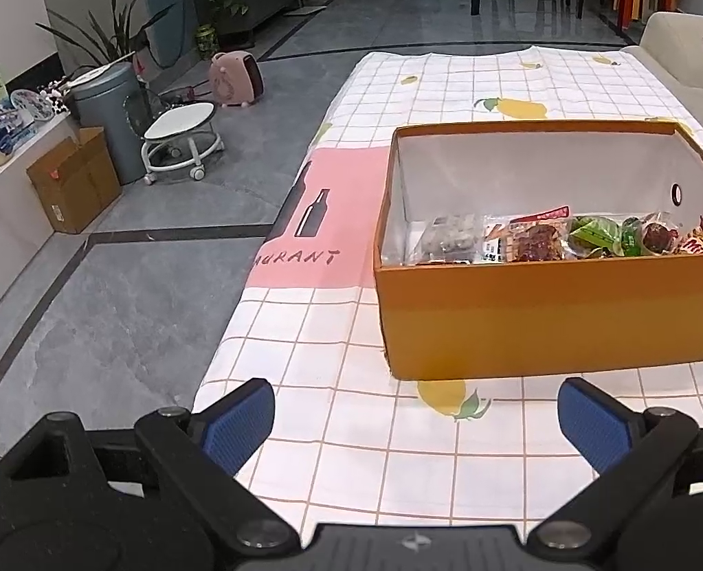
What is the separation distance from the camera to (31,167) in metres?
1.384

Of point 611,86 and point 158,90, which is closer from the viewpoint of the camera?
point 611,86

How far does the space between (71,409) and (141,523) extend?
3.540 ft

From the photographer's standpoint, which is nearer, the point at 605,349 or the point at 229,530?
the point at 229,530

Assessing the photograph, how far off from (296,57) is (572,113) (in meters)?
2.165

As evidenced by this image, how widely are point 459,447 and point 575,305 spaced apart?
12.6 cm

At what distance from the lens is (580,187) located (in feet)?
1.578

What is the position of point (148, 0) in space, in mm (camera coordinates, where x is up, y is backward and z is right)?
(1464, -2251, -1115)

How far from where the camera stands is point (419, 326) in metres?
0.347

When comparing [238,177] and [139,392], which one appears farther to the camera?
[238,177]

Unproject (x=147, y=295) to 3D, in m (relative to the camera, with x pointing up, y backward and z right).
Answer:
(-0.026, -1.190, -0.502)

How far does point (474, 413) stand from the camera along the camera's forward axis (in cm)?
36.0

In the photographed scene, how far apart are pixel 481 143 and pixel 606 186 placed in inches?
5.58

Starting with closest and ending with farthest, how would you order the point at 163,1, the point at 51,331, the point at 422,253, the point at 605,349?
the point at 605,349, the point at 422,253, the point at 51,331, the point at 163,1

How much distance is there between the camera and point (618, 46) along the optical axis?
7.152 ft

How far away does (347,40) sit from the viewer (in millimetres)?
2656

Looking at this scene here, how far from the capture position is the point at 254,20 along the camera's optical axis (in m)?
2.851

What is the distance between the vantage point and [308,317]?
463 millimetres

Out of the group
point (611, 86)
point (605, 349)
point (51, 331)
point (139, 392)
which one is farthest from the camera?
point (51, 331)

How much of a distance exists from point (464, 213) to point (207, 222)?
101.5 centimetres

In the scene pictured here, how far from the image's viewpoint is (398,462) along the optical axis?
34.0 cm

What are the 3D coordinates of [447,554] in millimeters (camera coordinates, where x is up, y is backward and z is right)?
(-34, -58, 11)

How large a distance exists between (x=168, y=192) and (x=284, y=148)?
0.408 m
